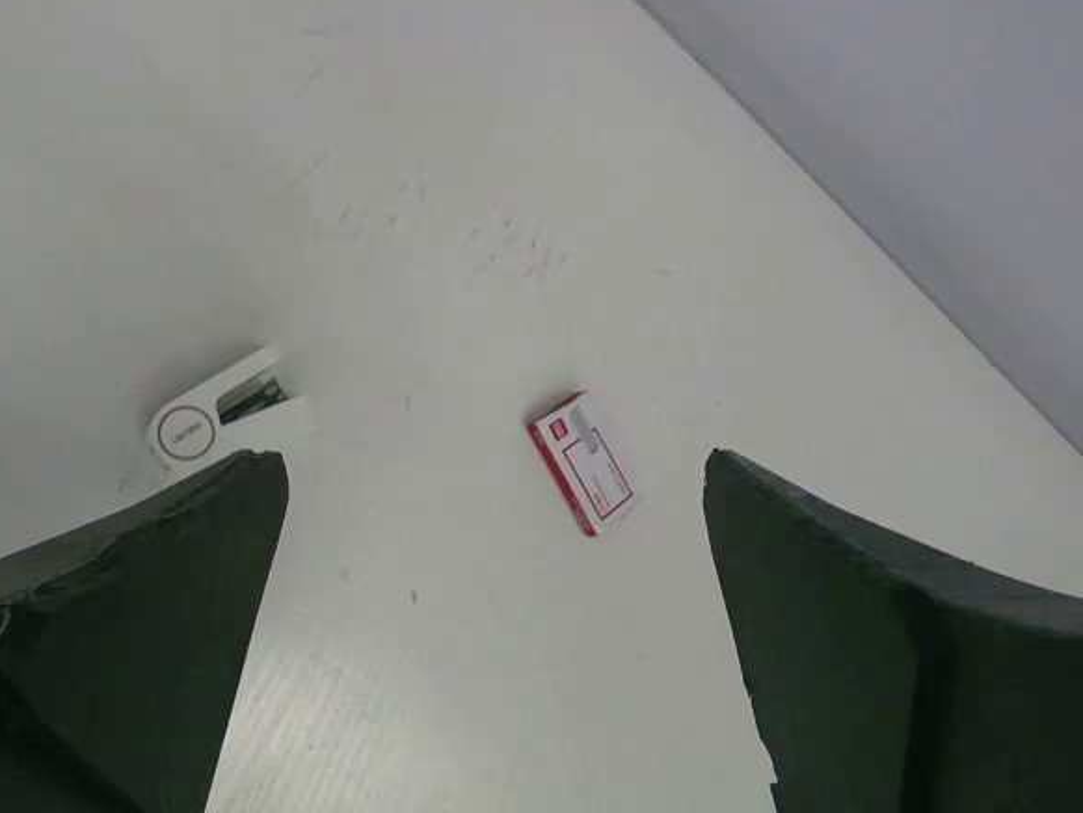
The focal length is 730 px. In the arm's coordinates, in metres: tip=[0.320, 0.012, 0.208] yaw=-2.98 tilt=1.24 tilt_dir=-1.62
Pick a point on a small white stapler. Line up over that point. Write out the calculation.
Small white stapler: pixel (240, 412)
Spot straight below the gripper: (256, 532)
Gap right in the image ≈ -0.017 m
Gap up in the image ≈ 0.045 m
Image right, in the arm's axes = (cos(yaw), sin(yaw)) = (cos(-2.98), sin(-2.98)) = (-0.987, -0.161)
Image up, in the arm's axes = (-sin(yaw), cos(yaw)) = (0.161, -0.987)
Move = gap right × image right + gap up × image up = -0.017 × (-0.987, -0.161) + 0.045 × (0.161, -0.987) = (0.024, -0.042) m
New position = tip + move = (0.320, 0.012) + (0.024, -0.042) = (0.344, -0.030) m
Length of the move = √(0.024² + (-0.042)²) = 0.048 m
Lined up before moving (within 0.02 m)? 0.048 ≥ 0.02, so no
